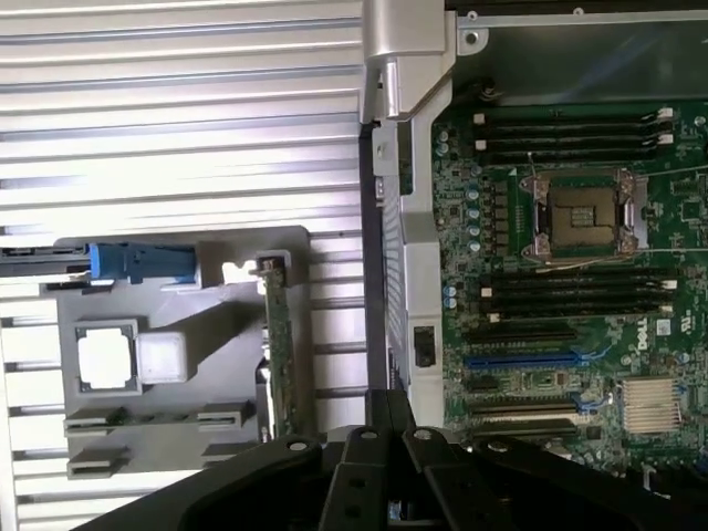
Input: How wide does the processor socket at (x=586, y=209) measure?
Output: Roughly 0.085 metres.
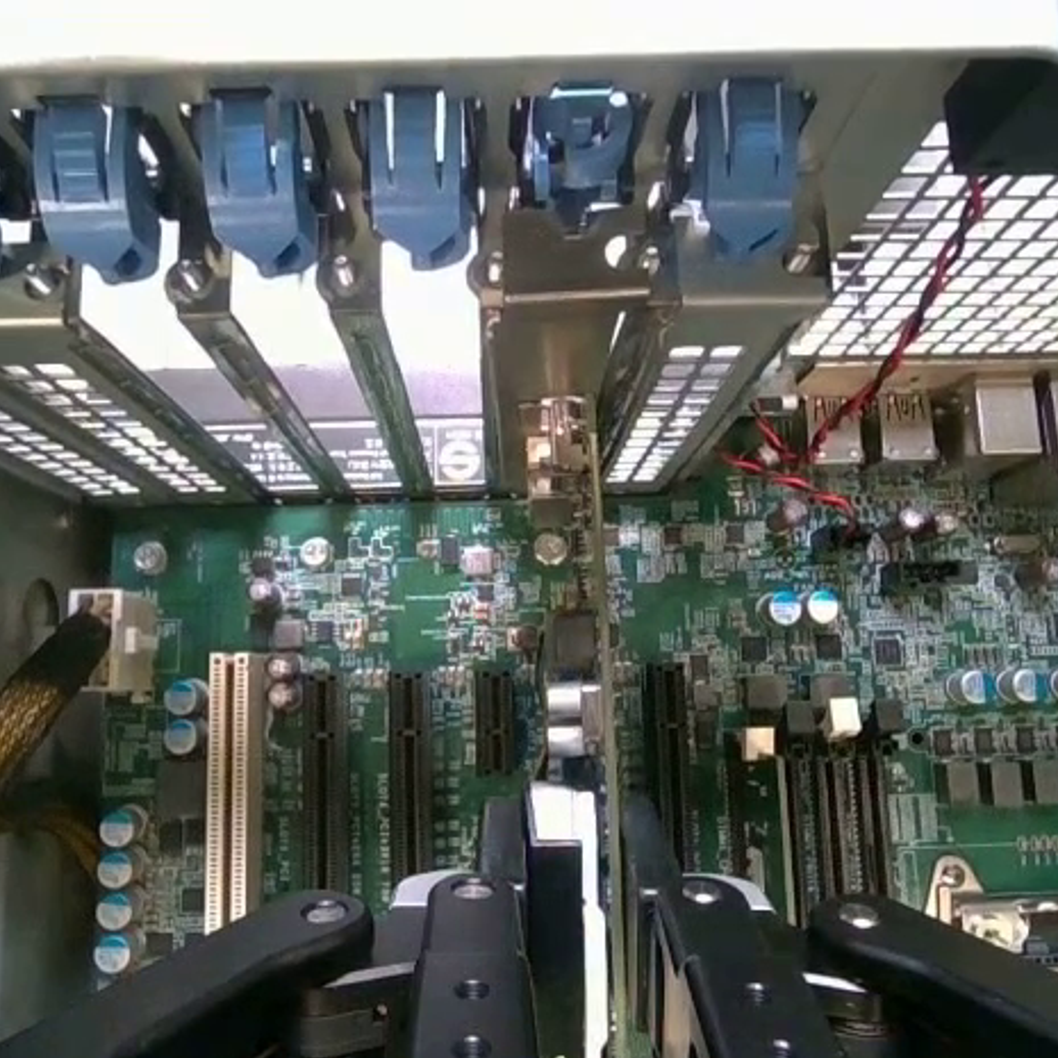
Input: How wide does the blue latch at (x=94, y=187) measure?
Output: Roughly 0.013 metres.
